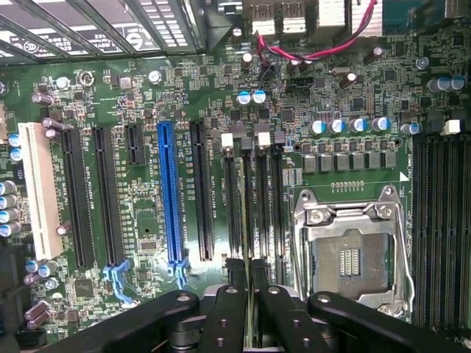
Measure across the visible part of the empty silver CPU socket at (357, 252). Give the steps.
True size ≈ 7.7 cm
Opposite edges: (291, 255), (405, 250)
Apparent size = √((405 - 291)² + (255 - 250)²) = 114 px
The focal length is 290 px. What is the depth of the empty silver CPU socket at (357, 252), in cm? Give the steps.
Distance = focal length · true size / apparent size = 290 · 7.7 / 114 = 19.6 cm
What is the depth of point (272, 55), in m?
0.182
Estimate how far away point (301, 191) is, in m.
0.193
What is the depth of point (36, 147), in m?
0.175
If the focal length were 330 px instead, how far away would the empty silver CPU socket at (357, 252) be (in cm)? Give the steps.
Distance = focal length · true size / apparent size = 330 · 7.7 / 114 = 22.3 cm
